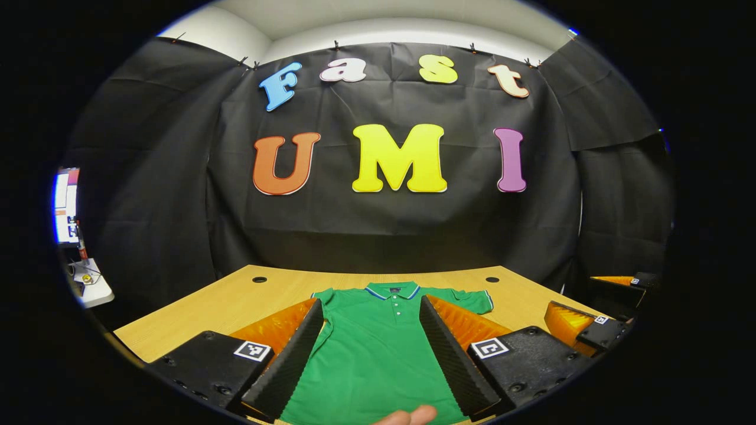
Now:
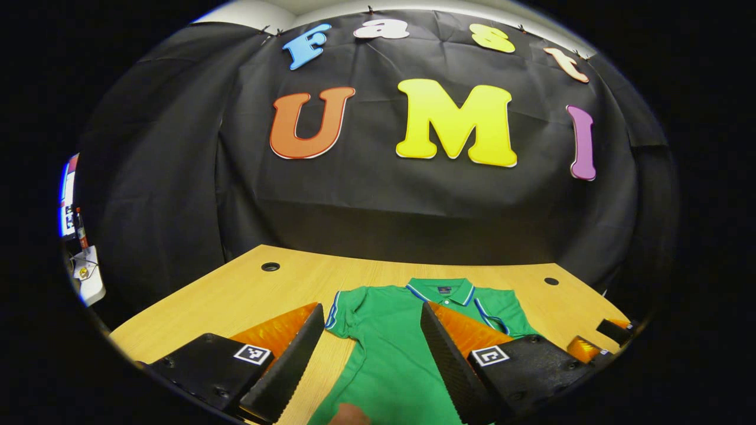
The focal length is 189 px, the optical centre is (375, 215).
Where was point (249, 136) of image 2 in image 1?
[236, 173]
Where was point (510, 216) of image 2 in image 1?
[449, 230]
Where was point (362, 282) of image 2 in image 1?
[331, 287]
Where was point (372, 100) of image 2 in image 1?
[333, 145]
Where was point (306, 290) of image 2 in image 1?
[288, 295]
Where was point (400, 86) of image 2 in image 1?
[355, 132]
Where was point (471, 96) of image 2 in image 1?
[410, 136]
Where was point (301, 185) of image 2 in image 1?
[280, 216]
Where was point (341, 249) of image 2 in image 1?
[314, 265]
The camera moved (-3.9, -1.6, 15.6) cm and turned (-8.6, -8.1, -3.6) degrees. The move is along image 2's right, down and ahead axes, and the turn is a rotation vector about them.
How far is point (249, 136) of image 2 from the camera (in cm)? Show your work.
In image 1: (236, 173)
Lens distortion: too large to triangulate
Estimated depth ≈ 47.4 cm
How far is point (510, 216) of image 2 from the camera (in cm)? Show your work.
In image 1: (449, 230)
Lens distortion: too large to triangulate
Estimated depth ≈ 44.6 cm
